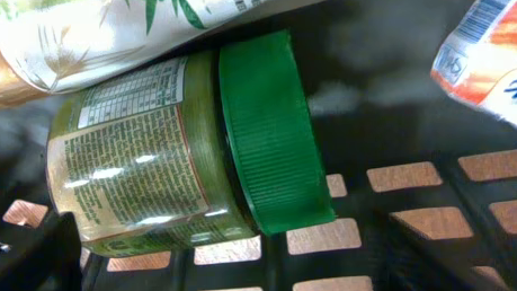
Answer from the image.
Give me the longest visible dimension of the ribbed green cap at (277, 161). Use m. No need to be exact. 0.06
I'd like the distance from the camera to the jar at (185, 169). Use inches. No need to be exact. 4
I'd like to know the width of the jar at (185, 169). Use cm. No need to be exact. 8
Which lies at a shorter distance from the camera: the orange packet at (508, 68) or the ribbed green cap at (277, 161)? ribbed green cap
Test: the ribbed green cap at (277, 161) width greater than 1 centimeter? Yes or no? Yes.
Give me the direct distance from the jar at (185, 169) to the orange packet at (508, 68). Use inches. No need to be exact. 5
